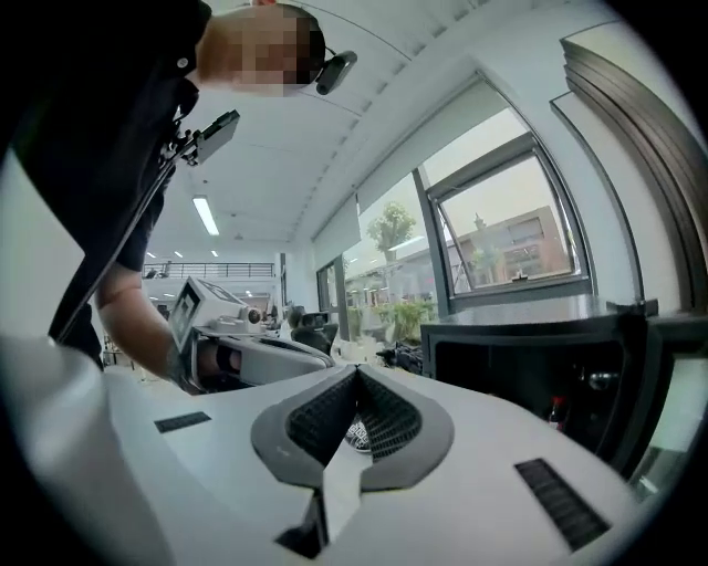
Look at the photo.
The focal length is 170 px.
Please report the distance between the lens and the point at (221, 150). Reply in plain English. Answer: It's 1.319 metres away.
Give the depth of the point at (434, 263) relative to the camera. Reply in plain English. Answer: I'd estimate 1.144 metres.
Q: distance between the point at (434, 263) and the point at (444, 286)? Reply in plain English. Answer: Looks like 0.184 metres.
Compute the depth difference, the point at (308, 287) minus the point at (482, 215). Reply in plain English. Answer: 2.237 metres, approximately.
From the camera's point of view, is the point at (267, 191) more than 1 metre away? True or false? Answer: true
Between the point at (431, 157) and the point at (267, 191), what's the distance? Reply in plain English. Answer: The distance is about 2.285 metres.
what depth is the point at (444, 286) at
Reply in plain English. Answer: The camera is 1.079 metres from the point at (444, 286).
